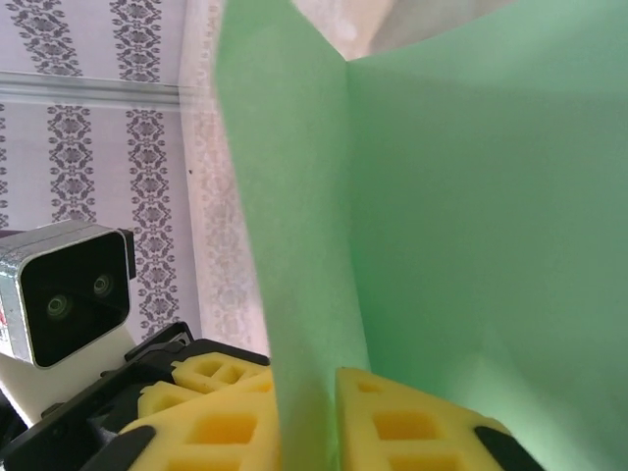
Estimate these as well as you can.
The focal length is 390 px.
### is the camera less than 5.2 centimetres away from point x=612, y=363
No.

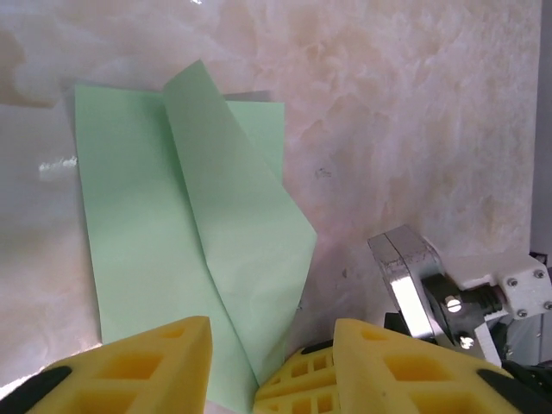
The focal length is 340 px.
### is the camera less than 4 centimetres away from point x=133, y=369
No.

